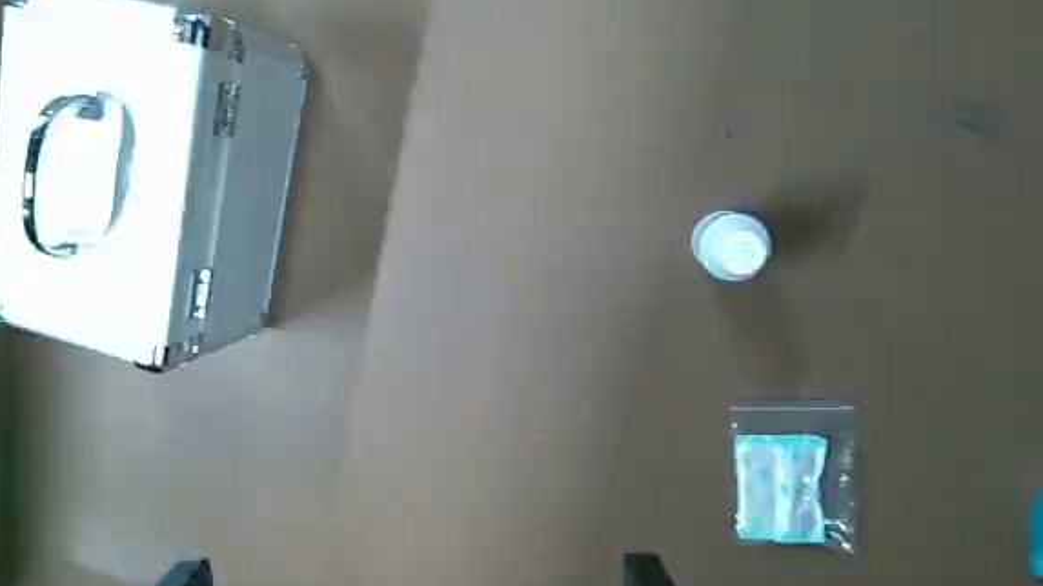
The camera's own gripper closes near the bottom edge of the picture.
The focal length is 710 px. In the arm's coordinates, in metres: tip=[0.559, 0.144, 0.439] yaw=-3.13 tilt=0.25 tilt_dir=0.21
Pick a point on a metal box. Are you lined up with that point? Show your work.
Metal box: pixel (146, 122)
Where the gripper would land: (585, 297)
Gap right in the picture ≈ -0.277 m
Gap up in the picture ≈ 0.130 m
Picture right, in the arm's axes = (cos(yaw), sin(yaw)) = (cos(-3.13), sin(-3.13)) = (-1.000, -0.012)
Picture up, in the arm's axes = (-sin(yaw), cos(yaw)) = (0.012, -1.000)
Move = gap right × picture right + gap up × picture up = -0.277 × (-1.000, -0.012) + 0.130 × (0.012, -1.000) = (0.279, -0.127) m
Goal = tip + move = (0.559, 0.144) + (0.279, -0.127) = (0.838, 0.017) m
Distance to move = √(0.279² + (-0.127)²) = 0.307 m
Lined up (within 0.02 m)? 0.307 ≥ 0.02, so no
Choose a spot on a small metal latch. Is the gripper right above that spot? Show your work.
Small metal latch: pixel (232, 90)
Where the gripper would land: (585, 297)
Gap right in the picture ≈ -0.235 m
Gap up in the picture ≈ 0.155 m
Picture right, in the arm's axes = (cos(yaw), sin(yaw)) = (cos(-3.13), sin(-3.13)) = (-1.000, -0.012)
Picture up, in the arm's axes = (-sin(yaw), cos(yaw)) = (0.012, -1.000)
Move = gap right × picture right + gap up × picture up = -0.235 × (-1.000, -0.012) + 0.155 × (0.012, -1.000) = (0.237, -0.152) m
Goal = tip + move = (0.559, 0.144) + (0.237, -0.152) = (0.796, -0.008) m
Distance to move = √(0.237² + (-0.152)²) = 0.282 m
Lined up (within 0.02 m)? 0.282 ≥ 0.02, so no
